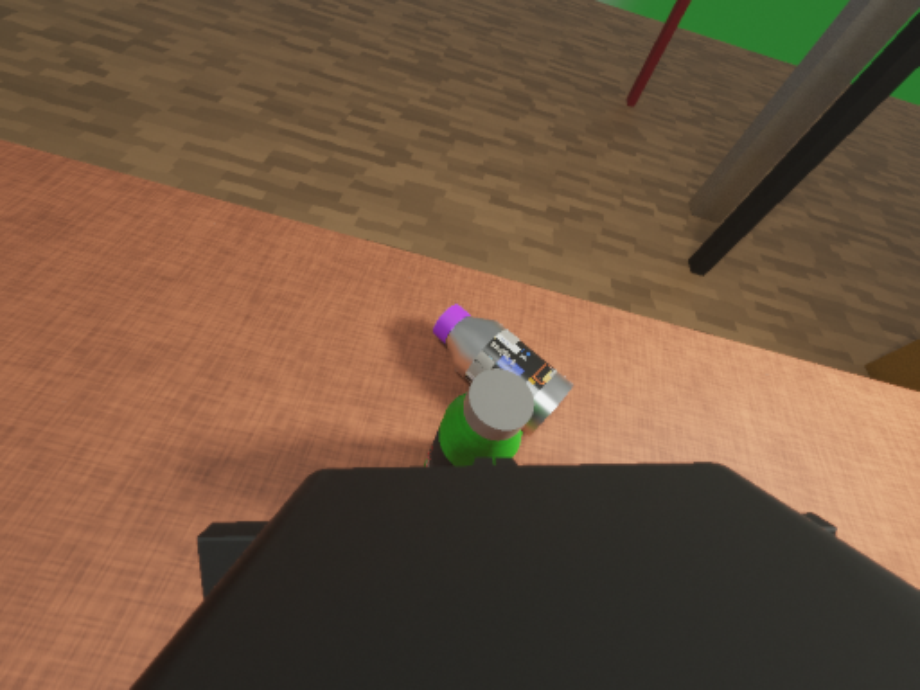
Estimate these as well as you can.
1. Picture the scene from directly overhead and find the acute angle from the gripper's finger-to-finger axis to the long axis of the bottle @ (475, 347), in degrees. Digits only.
43
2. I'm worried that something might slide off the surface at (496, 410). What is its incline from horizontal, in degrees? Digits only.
0
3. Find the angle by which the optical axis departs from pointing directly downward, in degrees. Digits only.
35
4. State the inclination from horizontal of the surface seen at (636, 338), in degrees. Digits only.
0
